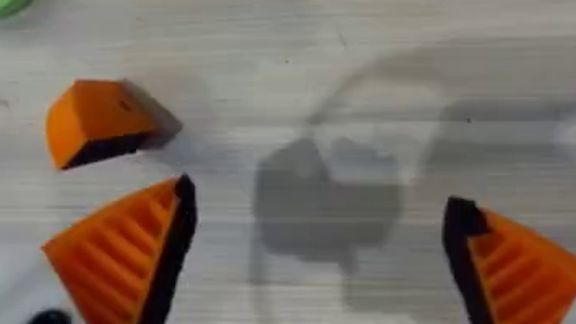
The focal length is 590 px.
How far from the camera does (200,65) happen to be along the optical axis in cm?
33.4

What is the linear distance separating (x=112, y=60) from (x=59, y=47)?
0.107ft

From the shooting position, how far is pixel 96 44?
34.2 cm

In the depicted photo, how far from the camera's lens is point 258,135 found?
1.095 ft

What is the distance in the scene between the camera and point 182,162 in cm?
34.2

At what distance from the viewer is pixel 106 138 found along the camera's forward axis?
270mm

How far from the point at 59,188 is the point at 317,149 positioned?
0.15 metres

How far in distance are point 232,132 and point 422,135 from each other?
0.10 metres

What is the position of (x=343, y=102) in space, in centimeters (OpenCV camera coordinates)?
(3.0, -3.2, 32.5)

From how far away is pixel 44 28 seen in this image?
0.34 metres

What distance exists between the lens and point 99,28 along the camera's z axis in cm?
34.0

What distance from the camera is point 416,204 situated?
32.5 cm

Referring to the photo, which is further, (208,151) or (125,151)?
(208,151)

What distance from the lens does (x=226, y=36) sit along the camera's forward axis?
13.00 inches

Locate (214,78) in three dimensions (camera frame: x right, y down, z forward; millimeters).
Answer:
(-40, -47, 334)

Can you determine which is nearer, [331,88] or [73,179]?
[331,88]

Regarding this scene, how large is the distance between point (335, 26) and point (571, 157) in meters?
0.14

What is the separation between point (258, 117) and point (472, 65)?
0.12m

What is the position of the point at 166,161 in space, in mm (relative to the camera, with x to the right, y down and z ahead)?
(-69, 0, 344)

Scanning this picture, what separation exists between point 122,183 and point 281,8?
136 millimetres
